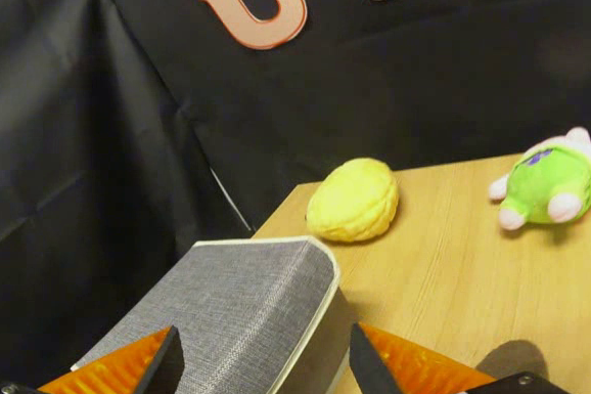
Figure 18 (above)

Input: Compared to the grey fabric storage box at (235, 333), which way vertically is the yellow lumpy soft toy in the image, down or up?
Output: up
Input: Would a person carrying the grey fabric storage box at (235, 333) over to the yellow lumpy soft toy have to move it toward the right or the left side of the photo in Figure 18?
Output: right
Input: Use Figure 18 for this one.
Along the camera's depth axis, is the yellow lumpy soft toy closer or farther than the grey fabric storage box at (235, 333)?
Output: farther
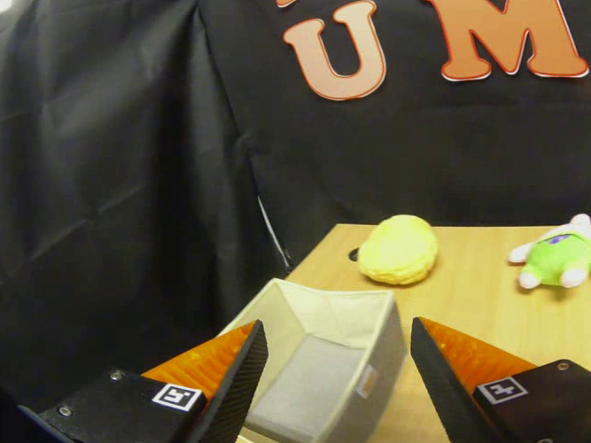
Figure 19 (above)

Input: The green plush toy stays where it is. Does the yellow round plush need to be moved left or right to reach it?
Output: right
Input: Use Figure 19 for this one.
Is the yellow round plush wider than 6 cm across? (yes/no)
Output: yes
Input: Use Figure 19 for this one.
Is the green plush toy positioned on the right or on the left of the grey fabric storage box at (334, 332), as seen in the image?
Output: right
